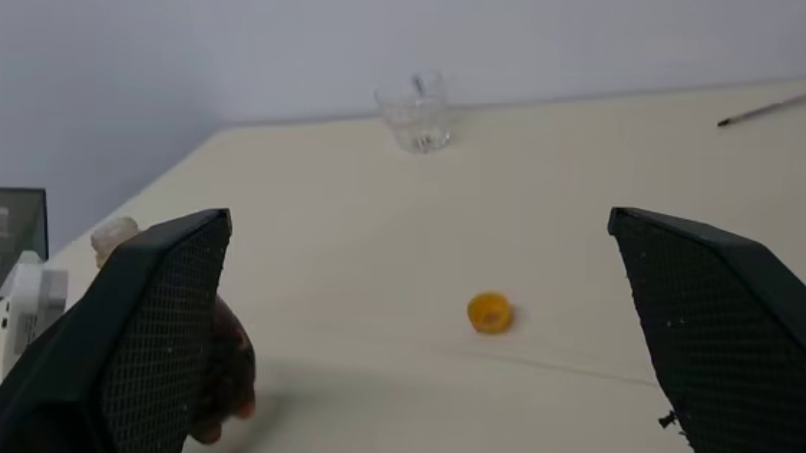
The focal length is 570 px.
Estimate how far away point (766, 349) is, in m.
0.065
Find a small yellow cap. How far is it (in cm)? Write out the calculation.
Location: (489, 308)
Edges: (468, 313), (512, 313)
Span in the image = 512 - 468 = 44 px
Real span: about 3.1 cm
Depth = focal length * real span / span in the image = 570 * 3.1 / 44 = 40.2 cm
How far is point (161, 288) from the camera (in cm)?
7.3
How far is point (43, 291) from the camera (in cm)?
28.5
